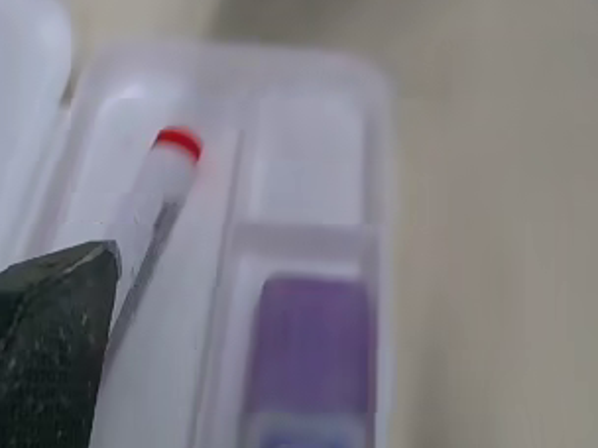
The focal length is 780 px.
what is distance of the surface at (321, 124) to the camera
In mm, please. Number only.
237
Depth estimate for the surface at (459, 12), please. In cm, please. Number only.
26.9
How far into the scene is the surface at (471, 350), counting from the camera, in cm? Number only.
20.0
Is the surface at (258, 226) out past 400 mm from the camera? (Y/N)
N
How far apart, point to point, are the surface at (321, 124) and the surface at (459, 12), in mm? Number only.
73
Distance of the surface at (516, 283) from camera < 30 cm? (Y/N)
Y
